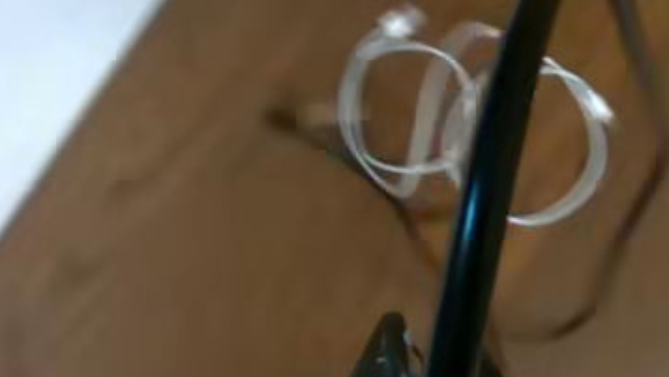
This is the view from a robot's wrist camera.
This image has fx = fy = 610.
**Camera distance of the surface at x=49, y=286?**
20.3 in

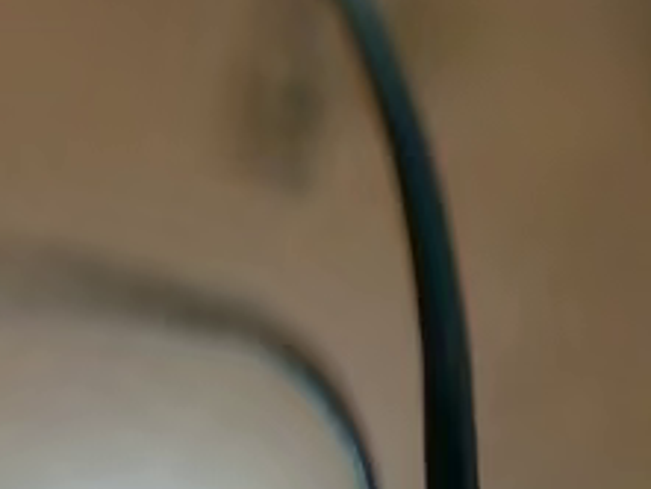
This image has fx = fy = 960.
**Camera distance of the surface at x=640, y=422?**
9.8 in

